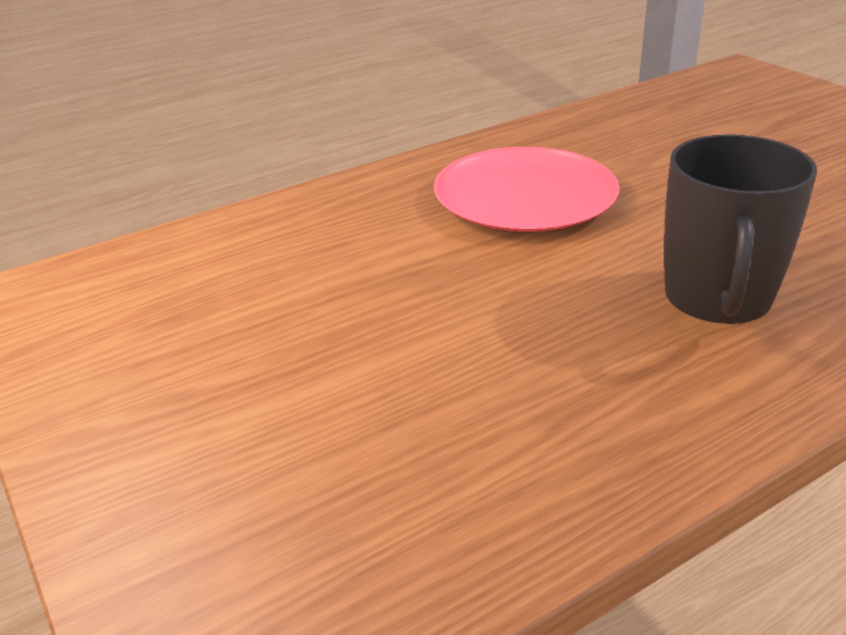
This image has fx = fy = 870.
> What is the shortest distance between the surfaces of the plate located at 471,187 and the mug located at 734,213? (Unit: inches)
around 3 inches
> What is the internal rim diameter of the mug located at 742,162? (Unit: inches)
around 3 inches
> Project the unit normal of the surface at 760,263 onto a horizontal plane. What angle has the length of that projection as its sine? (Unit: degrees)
around 85 deg
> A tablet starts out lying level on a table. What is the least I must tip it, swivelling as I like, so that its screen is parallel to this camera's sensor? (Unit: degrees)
around 55 deg
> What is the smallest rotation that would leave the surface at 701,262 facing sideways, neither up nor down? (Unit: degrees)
around 5 deg
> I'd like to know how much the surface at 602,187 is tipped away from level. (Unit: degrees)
around 28 deg
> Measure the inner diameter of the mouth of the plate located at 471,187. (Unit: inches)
around 6 inches
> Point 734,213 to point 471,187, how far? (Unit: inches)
around 12 inches
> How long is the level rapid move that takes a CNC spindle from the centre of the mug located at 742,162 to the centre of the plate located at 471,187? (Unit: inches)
around 8 inches
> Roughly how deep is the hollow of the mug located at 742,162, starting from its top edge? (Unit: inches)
around 4 inches
